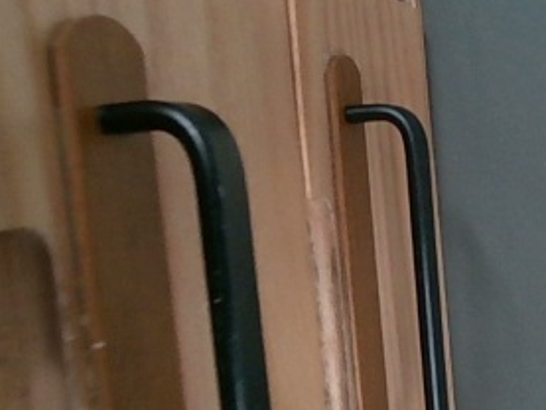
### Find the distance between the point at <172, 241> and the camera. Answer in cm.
21 cm, roughly.

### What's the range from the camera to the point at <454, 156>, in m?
The depth is 0.43 m.

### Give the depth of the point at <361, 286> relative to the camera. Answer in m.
It's about 0.31 m away.

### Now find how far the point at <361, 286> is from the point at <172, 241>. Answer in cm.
Just about 12 cm.

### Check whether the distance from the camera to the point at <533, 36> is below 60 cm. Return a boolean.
True

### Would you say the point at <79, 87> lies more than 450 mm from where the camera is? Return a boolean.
False

